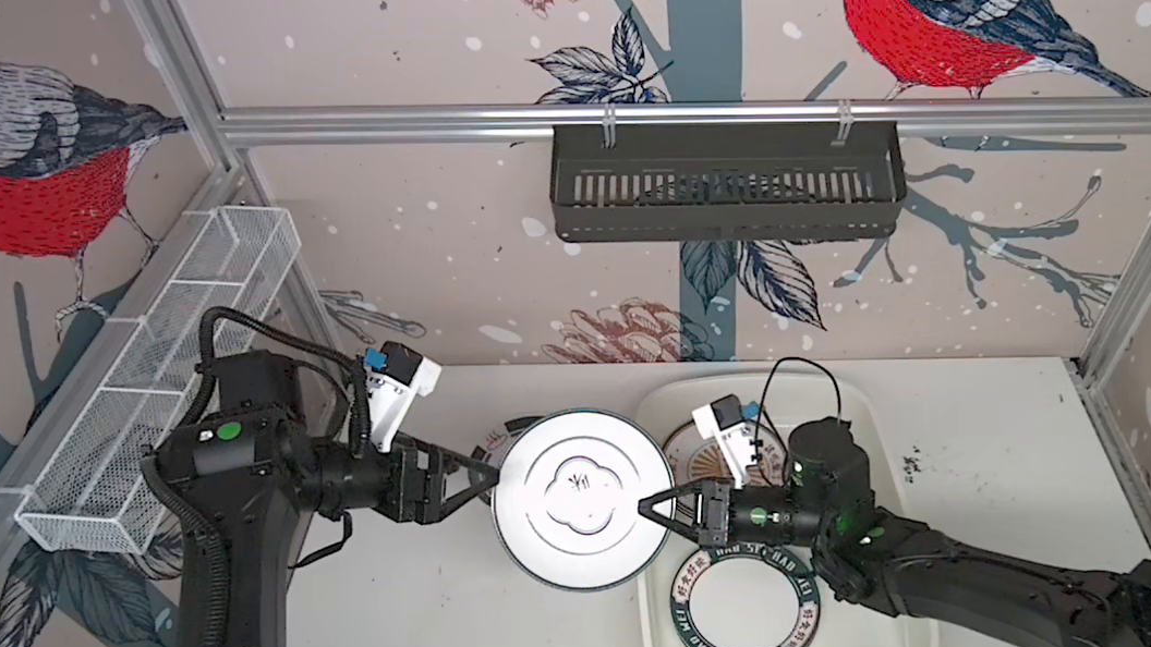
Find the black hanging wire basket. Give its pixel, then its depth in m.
(608, 187), 0.955 m
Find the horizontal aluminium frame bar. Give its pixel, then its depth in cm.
(243, 122), 94.1 cm
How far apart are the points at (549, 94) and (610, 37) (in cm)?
10.0
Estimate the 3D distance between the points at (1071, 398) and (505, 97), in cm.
91.4
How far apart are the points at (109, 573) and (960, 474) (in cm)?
102.2
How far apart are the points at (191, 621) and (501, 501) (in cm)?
33.0
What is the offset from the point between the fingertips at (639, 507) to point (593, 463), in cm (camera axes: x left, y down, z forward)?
4.6, -4.4, -0.2
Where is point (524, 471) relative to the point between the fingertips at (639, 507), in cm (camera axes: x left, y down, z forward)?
11.2, -3.7, -1.9
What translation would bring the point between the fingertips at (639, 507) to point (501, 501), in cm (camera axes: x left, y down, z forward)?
13.1, -0.8, -3.5
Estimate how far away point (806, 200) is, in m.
1.068
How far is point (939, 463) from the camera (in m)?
1.126
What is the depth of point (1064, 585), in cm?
54.3
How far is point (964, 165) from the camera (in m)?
1.027
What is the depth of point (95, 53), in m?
0.783
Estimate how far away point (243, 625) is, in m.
0.459
